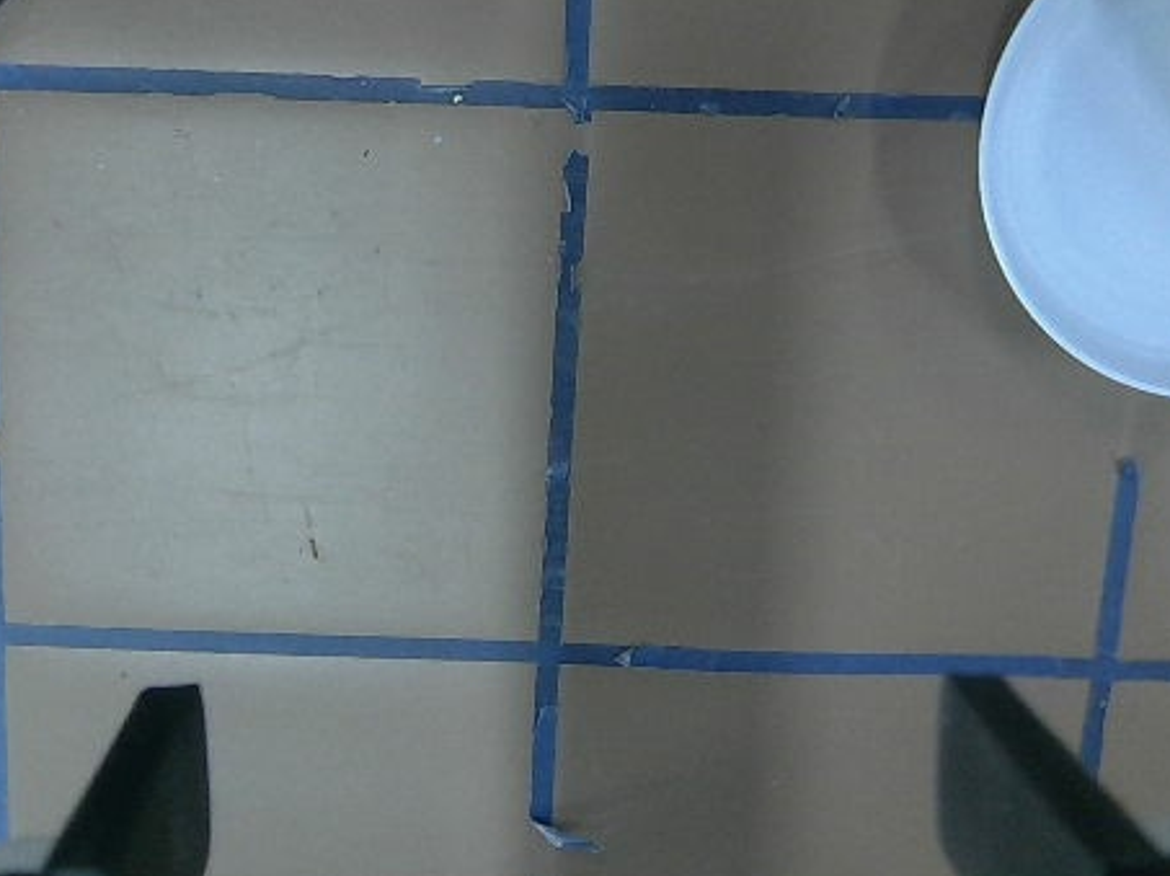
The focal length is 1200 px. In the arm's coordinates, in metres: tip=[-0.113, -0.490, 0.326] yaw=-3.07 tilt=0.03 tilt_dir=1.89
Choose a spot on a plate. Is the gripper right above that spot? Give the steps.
Plate: pixel (1129, 195)
Going straight down, the gripper lands at: (500, 307)
Error right in the image ≈ 0.253 m
Error up in the image ≈ 0.040 m
Image right, in the arm's axes = (cos(yaw), sin(yaw)) = (cos(-3.07), sin(-3.07)) = (-0.997, -0.072)
Image up, in the arm's axes = (-sin(yaw), cos(yaw)) = (0.072, -0.997)
Move = error right × image right + error up × image up = 0.253 × (-0.997, -0.072) + 0.040 × (0.072, -0.997) = (-0.249, -0.058) m
Target = tip + move = (-0.113, -0.490) + (-0.249, -0.058) = (-0.362, -0.548) m
Length of the move = √((-0.249)² + (-0.058)²) = 0.256 m
Lined up (within 0.02 m)? 0.256 ≥ 0.02, so no
